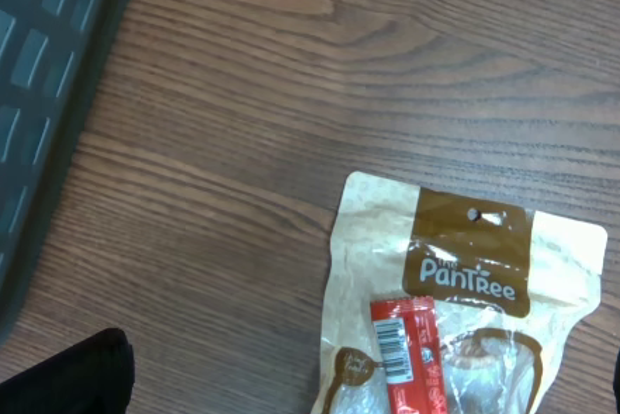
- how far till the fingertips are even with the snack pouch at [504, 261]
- Still 14.4 centimeters.
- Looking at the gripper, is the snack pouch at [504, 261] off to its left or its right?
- It's right for the snack pouch at [504, 261].
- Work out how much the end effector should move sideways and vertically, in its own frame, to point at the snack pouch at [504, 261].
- The gripper should go 7.7 centimeters right and 7.5 centimeters down.
